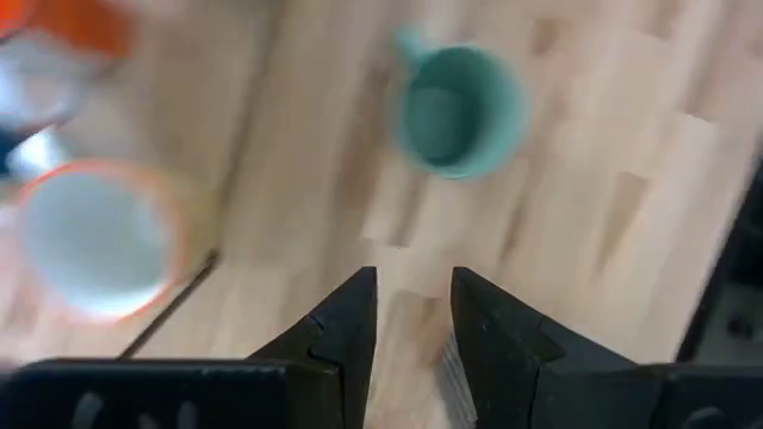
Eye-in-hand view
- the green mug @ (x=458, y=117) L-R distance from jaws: Right by 2 inches.
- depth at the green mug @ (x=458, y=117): 14 inches.
